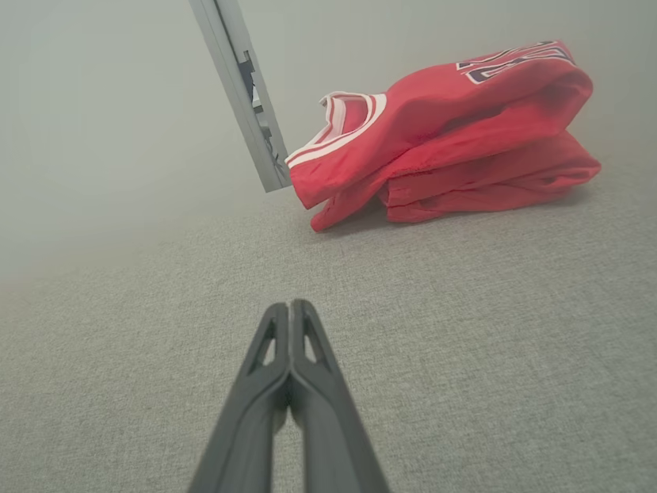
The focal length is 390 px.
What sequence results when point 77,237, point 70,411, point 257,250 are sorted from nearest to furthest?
point 70,411 < point 257,250 < point 77,237

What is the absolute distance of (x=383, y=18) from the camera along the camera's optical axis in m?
0.646

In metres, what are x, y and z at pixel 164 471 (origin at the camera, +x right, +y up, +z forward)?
(-0.083, -0.115, 0.190)

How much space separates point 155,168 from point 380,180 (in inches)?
23.29

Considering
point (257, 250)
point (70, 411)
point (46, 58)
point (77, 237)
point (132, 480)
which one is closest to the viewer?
point (132, 480)

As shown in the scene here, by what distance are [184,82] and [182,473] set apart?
2.124 ft

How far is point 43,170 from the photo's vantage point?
713mm

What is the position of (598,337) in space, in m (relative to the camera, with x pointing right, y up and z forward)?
(0.124, -0.042, 0.192)

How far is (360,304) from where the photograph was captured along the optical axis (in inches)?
9.67

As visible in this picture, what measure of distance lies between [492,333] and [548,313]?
29 millimetres

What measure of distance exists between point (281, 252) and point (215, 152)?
49.2 cm

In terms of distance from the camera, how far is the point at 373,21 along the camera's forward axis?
2.124 ft

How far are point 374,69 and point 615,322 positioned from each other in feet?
1.987

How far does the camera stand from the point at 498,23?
0.668 meters

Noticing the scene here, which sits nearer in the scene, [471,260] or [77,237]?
[471,260]

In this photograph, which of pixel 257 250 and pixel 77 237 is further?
pixel 77 237

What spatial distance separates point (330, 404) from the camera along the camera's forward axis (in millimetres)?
70

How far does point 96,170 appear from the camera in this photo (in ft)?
2.373

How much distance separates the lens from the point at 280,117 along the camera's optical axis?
0.720 metres

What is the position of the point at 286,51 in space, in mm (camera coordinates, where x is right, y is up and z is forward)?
(-71, 333, 659)

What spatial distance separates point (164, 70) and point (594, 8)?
719 mm

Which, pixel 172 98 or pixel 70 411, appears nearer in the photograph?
pixel 70 411

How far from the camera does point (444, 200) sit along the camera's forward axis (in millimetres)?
302
